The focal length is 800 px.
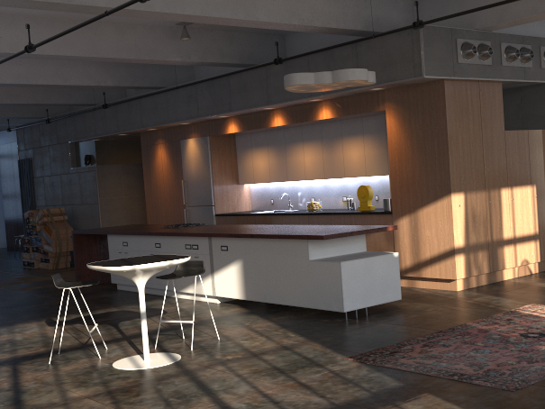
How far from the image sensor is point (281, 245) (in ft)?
30.9

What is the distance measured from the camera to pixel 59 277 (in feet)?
26.7

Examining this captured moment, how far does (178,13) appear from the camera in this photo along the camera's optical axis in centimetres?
881

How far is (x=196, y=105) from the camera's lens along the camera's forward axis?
13.7 meters

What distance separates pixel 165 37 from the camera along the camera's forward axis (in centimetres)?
1201

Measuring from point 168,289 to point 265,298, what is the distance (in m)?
2.36

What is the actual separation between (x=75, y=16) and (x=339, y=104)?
3808 mm

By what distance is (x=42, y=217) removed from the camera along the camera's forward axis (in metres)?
17.7

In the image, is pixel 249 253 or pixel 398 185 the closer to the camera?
pixel 249 253

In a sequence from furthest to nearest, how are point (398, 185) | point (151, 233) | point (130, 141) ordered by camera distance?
point (130, 141), point (151, 233), point (398, 185)

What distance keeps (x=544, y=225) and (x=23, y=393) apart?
24.7 feet

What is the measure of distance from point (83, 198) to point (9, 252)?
7140 mm

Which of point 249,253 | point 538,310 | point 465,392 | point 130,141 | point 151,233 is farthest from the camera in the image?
point 130,141

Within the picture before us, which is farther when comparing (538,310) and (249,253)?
(249,253)

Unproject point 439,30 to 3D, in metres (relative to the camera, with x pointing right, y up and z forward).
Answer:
(2.06, 2.16, 9.74)

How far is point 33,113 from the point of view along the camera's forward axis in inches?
775

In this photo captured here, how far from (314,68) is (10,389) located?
617cm

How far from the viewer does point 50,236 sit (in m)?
17.5

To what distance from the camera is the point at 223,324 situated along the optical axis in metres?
9.10

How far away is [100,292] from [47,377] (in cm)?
577

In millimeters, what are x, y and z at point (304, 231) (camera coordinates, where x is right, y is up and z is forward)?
(383, -322, 9362)

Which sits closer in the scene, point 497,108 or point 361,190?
point 497,108

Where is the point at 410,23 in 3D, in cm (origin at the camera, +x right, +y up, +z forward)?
(191, 251, 1098)
